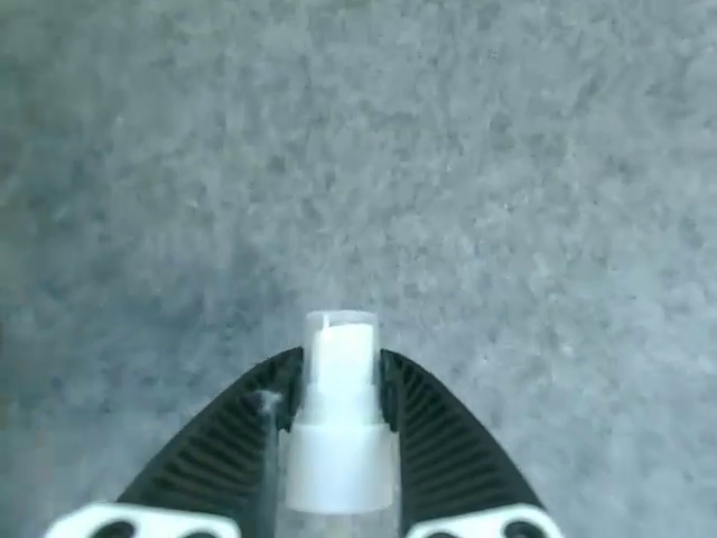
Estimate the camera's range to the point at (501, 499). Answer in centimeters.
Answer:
8.0 cm.
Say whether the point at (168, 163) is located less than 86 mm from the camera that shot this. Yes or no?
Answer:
No.
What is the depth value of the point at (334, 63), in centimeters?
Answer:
17.4 cm.
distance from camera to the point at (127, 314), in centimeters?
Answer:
16.0 cm.
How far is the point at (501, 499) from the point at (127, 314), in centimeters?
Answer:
12.8 cm.
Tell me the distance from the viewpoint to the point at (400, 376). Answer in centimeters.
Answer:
11.4 cm.
